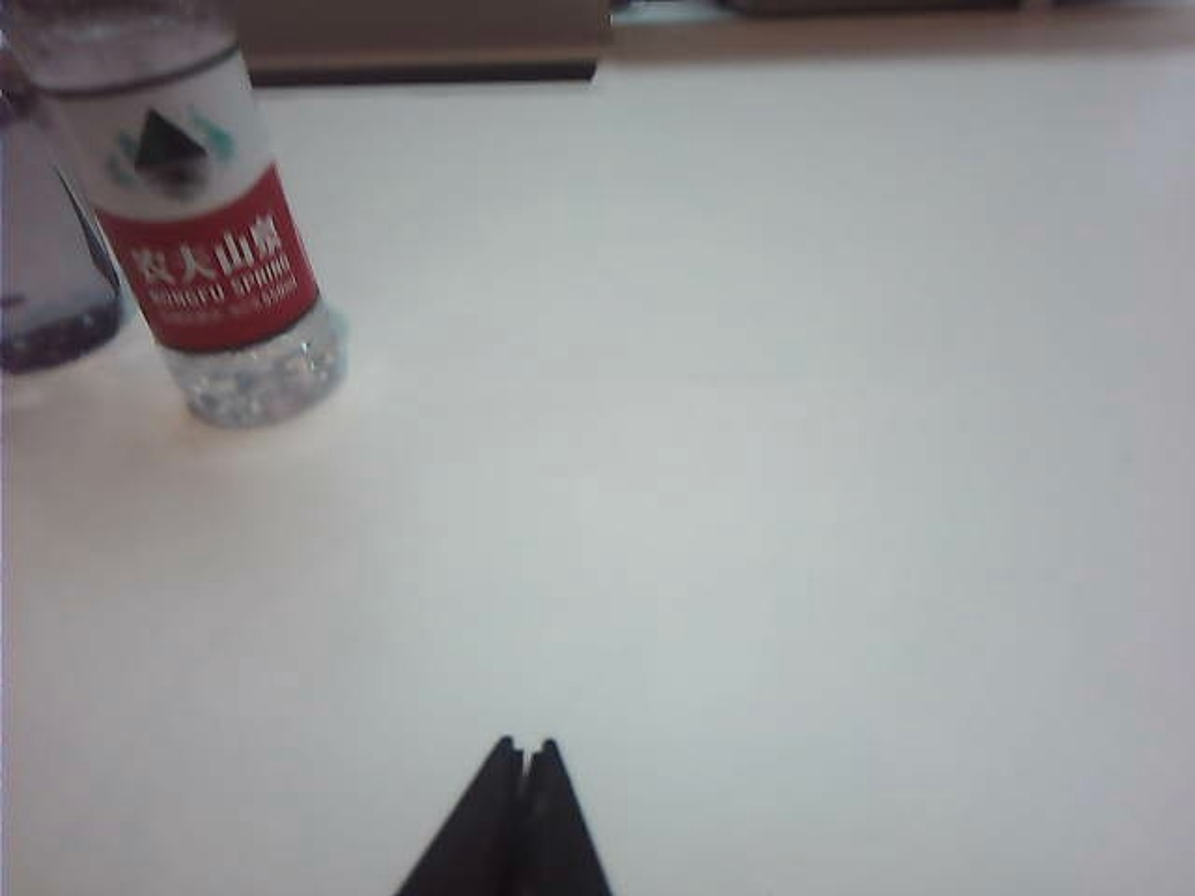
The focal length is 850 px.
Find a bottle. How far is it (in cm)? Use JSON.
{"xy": [208, 232], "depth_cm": 28.0}
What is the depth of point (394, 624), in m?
0.253
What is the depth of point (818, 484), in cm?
28.2
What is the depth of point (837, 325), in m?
0.351
